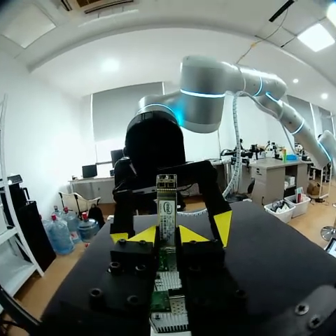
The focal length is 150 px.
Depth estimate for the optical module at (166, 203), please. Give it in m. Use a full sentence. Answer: Along the camera's viewing axis, the optical module at (166, 203) is 0.10m out.
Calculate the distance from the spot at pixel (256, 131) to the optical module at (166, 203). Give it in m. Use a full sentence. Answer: The vector from the spot at pixel (256, 131) to the optical module at (166, 203) has a length of 3.43m.
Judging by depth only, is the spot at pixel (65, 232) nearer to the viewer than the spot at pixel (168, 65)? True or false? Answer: true
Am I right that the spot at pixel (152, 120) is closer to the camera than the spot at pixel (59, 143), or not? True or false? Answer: true
